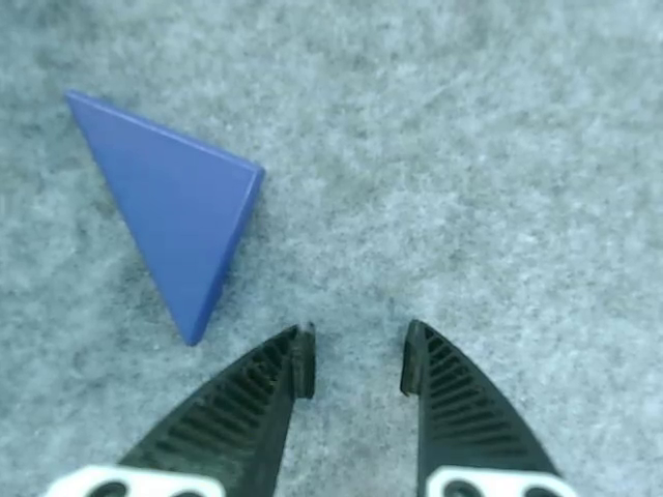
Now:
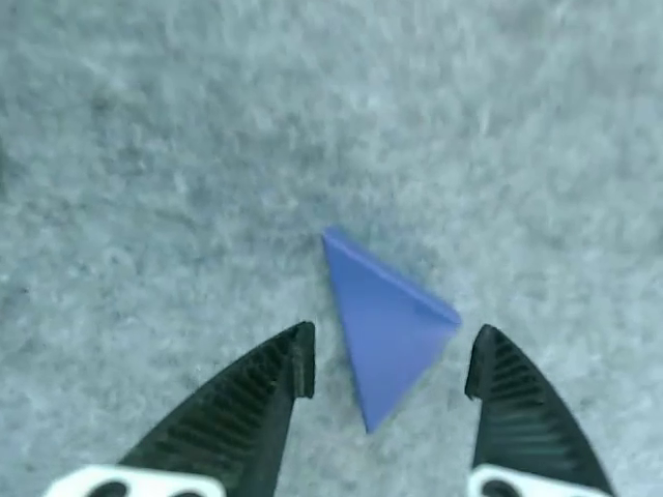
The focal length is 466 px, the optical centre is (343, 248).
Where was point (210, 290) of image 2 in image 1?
out of view
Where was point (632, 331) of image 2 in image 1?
[482, 155]
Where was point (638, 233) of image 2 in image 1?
[451, 30]
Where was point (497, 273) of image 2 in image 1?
[304, 115]
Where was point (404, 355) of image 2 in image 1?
[203, 228]
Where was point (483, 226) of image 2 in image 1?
[271, 59]
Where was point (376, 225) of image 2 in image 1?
[145, 83]
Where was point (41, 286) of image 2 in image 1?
out of view
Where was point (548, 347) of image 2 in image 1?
[390, 197]
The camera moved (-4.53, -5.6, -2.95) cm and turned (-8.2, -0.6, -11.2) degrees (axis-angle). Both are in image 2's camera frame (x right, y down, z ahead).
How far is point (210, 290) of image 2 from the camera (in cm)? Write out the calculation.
In image 1: out of view, so can't triangulate
Depth: about 14.1 cm
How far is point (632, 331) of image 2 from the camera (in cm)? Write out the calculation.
In image 1: (482, 155)
Lens distortion: small
Without the rotation = (482, 155) rotated by (8.2, 0.6, 11.2) degrees = (515, 114)
Shift in y = 114 - 331 = -217 px
Pixels from centre = 114 - 248 = -134 px
Depth = (focal length * move down - pixels from centre * move ahead) / shift = (466 * (-5.6) - (-134) * (-2.95)) / (-217) = (-2609.6 - 395.3) / (-217) = -3004.9 / (-217) = 13.8 cm
